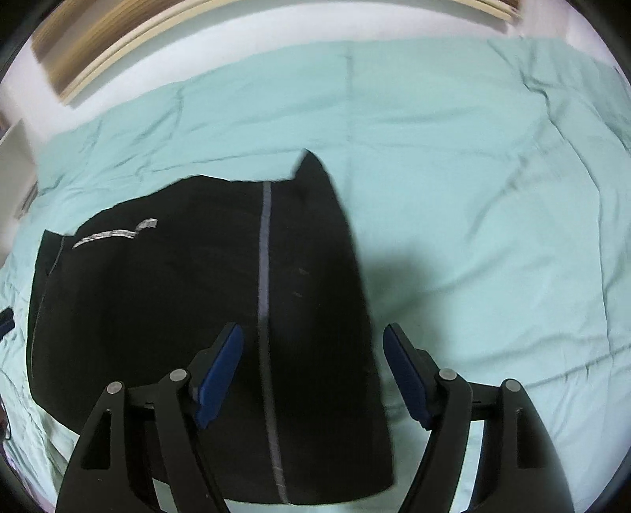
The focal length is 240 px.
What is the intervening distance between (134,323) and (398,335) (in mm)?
205

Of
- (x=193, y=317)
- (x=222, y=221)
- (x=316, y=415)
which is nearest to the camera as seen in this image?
(x=316, y=415)

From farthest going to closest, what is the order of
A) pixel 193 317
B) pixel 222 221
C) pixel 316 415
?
pixel 222 221 → pixel 193 317 → pixel 316 415

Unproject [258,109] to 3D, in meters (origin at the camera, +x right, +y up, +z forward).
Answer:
(-0.084, 0.235, 0.302)

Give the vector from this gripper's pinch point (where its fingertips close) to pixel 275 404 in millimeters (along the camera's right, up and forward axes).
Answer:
(-28, -60, 16)

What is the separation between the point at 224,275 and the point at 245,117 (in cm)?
25.9

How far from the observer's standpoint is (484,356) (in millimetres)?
174

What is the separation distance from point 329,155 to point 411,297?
0.185 m

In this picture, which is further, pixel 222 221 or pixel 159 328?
pixel 222 221

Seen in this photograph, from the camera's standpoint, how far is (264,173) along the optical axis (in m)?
0.280

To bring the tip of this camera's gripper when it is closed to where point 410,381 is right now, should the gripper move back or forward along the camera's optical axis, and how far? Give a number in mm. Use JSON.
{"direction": "back", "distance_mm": 50}

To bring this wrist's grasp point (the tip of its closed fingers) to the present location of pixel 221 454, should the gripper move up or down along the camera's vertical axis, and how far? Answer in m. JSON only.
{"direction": "down", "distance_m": 0.095}

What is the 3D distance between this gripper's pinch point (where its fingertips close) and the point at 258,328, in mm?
66

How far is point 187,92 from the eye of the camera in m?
0.338

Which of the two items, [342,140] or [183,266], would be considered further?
[342,140]

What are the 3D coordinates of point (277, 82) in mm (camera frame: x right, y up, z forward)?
(-57, 286, 296)

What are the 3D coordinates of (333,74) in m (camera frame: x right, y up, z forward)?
(0.028, 0.282, 0.274)

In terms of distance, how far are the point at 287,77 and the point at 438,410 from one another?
0.419 m

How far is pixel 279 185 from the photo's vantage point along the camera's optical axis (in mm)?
252

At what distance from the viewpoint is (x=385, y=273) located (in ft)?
0.720

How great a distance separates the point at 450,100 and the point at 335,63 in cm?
18.2

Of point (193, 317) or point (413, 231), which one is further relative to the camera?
point (413, 231)

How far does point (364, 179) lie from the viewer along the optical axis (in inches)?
9.87

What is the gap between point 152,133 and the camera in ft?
1.151

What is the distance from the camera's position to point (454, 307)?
198 millimetres

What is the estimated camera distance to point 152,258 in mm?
195

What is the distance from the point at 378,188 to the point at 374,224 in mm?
44
